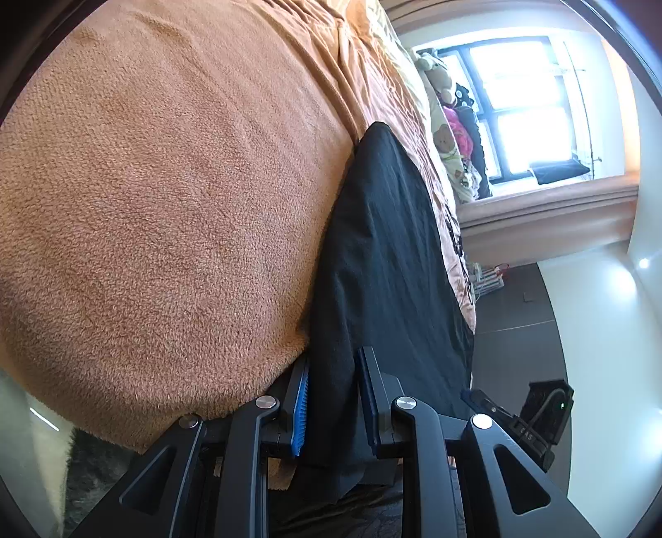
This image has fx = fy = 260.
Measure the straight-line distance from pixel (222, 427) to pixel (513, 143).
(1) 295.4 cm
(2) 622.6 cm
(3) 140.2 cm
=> 1
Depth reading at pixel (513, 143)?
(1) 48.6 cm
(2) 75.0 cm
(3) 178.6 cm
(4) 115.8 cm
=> 3
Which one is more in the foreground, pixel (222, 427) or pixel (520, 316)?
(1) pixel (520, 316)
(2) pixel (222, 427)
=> 2
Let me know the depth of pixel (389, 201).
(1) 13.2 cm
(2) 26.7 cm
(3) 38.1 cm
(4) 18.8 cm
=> 4
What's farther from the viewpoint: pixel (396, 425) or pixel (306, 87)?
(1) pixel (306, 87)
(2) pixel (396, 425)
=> 1
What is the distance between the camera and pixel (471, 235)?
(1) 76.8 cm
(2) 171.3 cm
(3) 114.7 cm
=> 2
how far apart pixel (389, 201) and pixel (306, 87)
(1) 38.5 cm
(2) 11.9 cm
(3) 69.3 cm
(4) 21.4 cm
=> 2
